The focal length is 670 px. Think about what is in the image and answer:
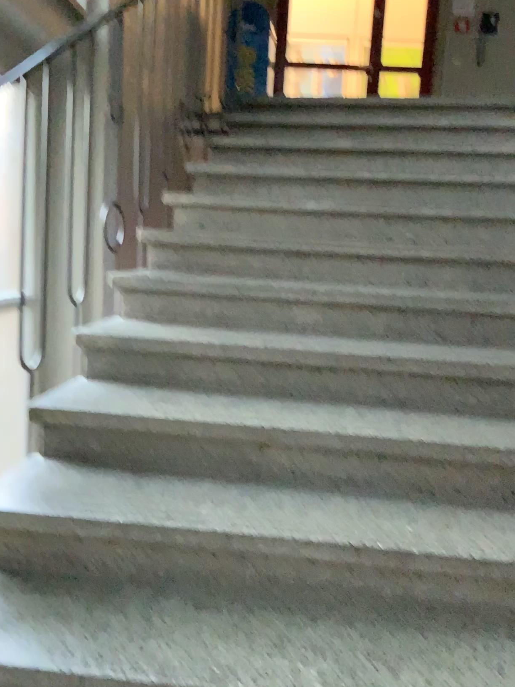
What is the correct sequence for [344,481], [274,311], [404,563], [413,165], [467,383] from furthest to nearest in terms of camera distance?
[413,165] > [274,311] > [467,383] > [344,481] > [404,563]

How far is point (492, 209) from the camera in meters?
2.92

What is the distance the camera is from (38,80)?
2607 mm

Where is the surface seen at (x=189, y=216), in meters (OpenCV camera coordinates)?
(-0.29, -0.55, 2.94)

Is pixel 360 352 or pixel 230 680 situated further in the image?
pixel 360 352

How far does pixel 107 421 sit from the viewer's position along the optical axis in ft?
5.97

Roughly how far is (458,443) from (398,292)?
771 millimetres

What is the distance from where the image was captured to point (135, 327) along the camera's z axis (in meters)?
2.26

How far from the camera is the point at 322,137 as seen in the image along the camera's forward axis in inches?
143

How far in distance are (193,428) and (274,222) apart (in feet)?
4.48

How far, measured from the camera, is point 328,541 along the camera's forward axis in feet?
4.92

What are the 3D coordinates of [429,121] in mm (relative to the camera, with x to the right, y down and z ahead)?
(946, -1218, 3733)

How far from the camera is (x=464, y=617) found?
1.46m

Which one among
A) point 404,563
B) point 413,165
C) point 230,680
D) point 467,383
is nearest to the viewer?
point 230,680

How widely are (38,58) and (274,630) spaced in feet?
6.50

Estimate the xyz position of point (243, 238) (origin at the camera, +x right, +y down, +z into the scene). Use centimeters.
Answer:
(-6, -44, 284)

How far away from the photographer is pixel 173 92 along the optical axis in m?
3.00

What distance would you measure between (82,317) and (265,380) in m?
0.79

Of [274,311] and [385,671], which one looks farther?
[274,311]

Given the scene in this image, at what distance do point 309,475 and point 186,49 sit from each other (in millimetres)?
2146

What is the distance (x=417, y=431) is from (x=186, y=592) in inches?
29.3

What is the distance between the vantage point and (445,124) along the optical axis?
370 centimetres

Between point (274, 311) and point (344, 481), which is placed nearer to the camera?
point (344, 481)
